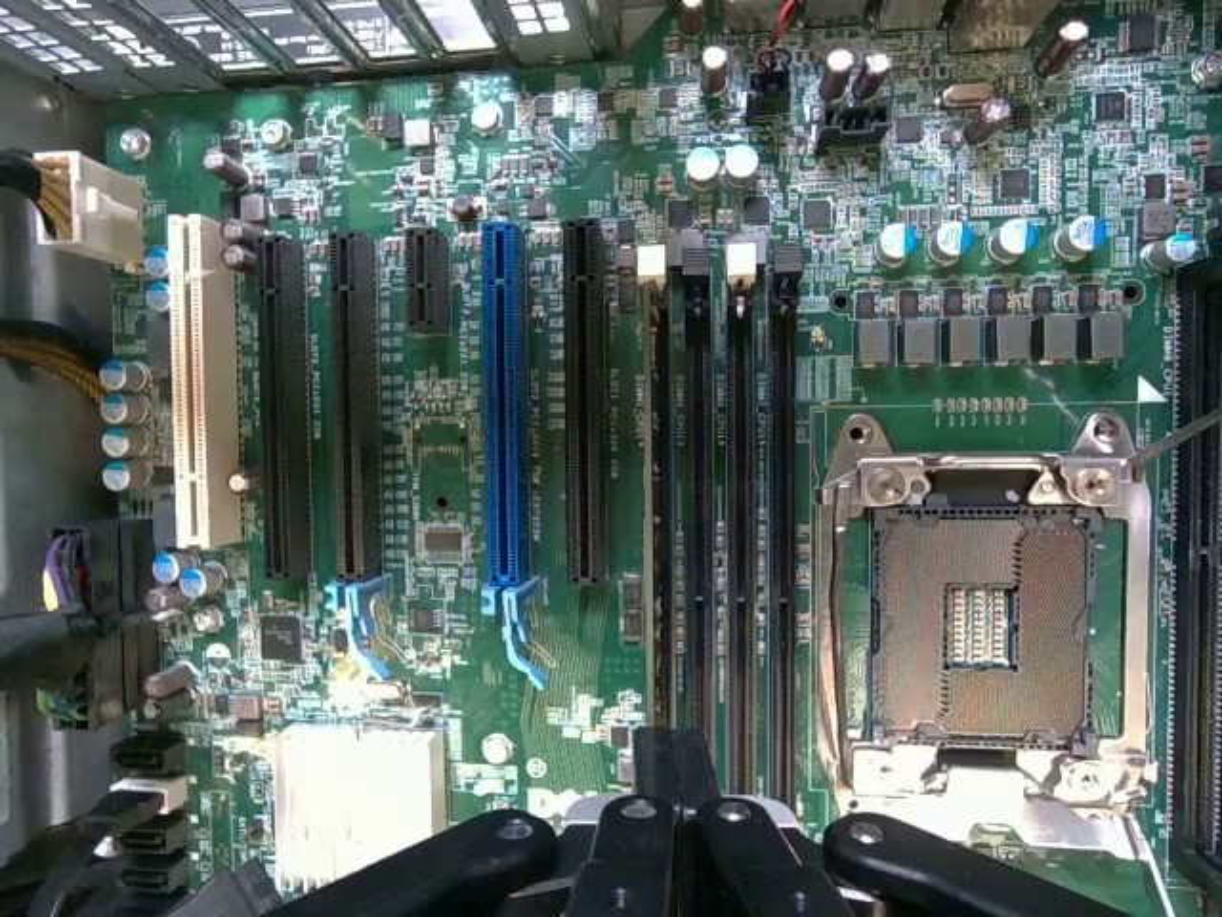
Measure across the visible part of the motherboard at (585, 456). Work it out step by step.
Real span ≈ 27.1 cm
Edges: (111, 456), (1173, 456)
Span in pixels = 1173 − 111 = 1062 px
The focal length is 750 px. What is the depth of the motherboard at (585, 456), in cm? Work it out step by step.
Depth = focal length × real span / span in pixels = 750 × 27.1 / 1062 = 19.1 cm
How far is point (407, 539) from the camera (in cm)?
20.3
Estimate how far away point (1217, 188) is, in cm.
17.3
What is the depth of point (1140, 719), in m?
0.179
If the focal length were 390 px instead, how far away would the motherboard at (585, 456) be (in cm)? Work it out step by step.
Depth = focal length × real span / span in pixels = 390 × 27.1 / 1062 = 10.0 cm
